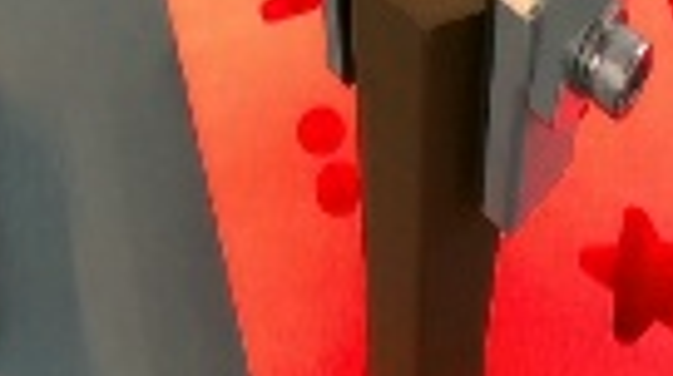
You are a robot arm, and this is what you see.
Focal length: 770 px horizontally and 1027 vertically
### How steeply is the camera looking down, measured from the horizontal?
48°.

